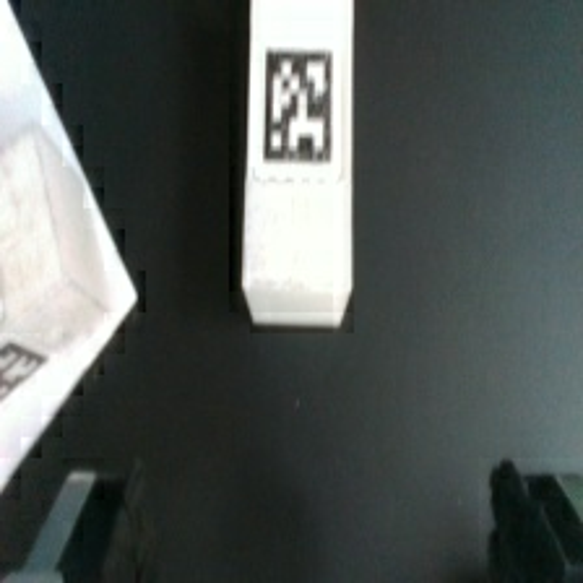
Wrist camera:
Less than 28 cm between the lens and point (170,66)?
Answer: Yes.
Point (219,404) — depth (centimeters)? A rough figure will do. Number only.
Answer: 14
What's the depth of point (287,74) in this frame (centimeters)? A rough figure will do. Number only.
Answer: 12
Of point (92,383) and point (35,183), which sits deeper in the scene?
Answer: point (92,383)
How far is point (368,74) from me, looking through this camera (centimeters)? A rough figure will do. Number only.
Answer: 15
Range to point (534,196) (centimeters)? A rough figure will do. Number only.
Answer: 15
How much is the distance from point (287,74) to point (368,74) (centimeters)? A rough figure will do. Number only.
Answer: 4
